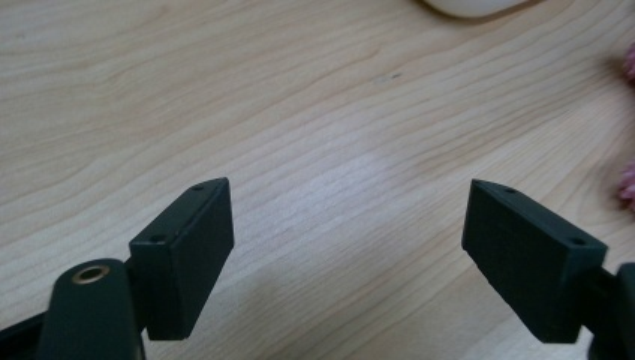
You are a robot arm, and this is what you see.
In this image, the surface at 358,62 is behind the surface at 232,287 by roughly 6.2 centimetres.
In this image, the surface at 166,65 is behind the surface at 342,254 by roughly 4.6 centimetres.
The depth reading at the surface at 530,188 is 14.5 centimetres.
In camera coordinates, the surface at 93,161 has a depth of 14.3 centimetres.
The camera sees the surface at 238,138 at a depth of 15.3 centimetres.
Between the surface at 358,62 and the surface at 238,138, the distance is 8.1 centimetres.
